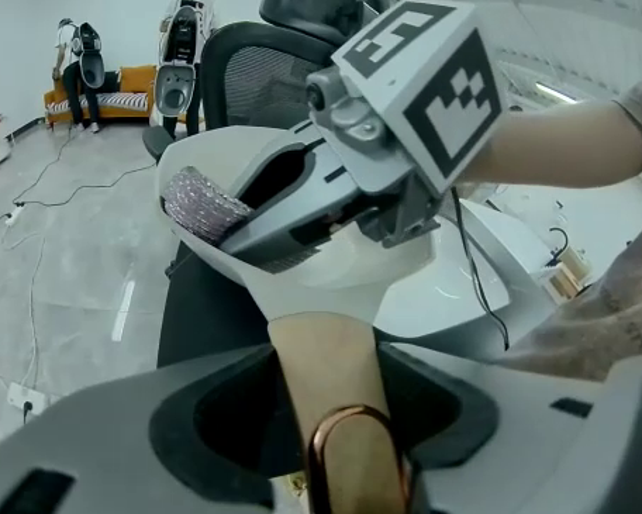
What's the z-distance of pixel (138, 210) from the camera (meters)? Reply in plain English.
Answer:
Measured from the camera, pixel (138, 210) is 1.141 meters away.
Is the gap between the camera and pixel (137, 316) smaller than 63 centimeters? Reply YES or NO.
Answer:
NO
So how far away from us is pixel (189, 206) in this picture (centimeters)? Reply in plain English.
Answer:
The range from the camera to pixel (189, 206) is 11.1 centimeters.
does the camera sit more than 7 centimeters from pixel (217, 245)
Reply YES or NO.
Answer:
YES
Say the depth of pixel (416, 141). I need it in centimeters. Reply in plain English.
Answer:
From where the picture was taken, pixel (416, 141) is about 7.1 centimeters away.
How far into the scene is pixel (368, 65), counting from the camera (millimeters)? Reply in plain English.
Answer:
Pixel (368, 65) sits 71 millimeters from the camera.
